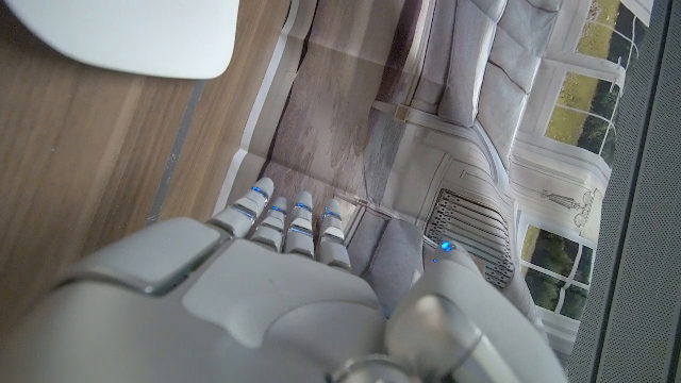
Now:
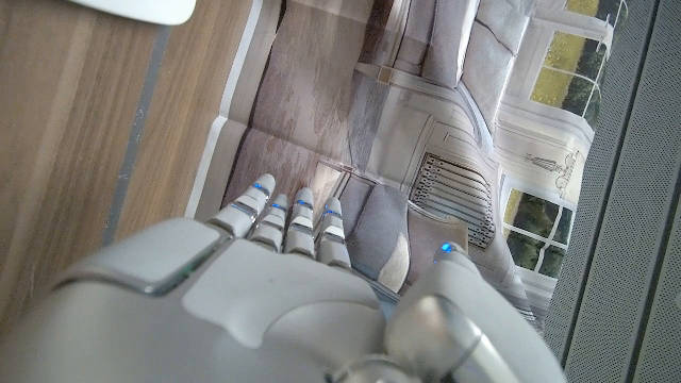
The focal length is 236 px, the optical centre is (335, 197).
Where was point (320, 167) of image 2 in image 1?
[336, 201]
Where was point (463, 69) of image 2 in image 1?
[478, 108]
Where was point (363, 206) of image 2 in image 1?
[378, 241]
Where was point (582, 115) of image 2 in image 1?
[598, 153]
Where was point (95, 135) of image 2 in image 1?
[132, 183]
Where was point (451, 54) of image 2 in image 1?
[466, 94]
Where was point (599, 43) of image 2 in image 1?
[612, 83]
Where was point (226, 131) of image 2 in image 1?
[246, 164]
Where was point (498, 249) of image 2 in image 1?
[517, 288]
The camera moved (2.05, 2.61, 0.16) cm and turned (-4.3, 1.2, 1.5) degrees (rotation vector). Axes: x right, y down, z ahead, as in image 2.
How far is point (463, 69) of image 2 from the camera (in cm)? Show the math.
Same point in image 1: (478, 108)
Lens distortion: small, but non-square pixels can throw off triangulation
Estimated depth ≈ 48.3 cm
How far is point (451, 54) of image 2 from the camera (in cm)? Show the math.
Same point in image 1: (466, 94)
Lens distortion: small, but non-square pixels can throw off triangulation
Estimated depth ≈ 44.7 cm
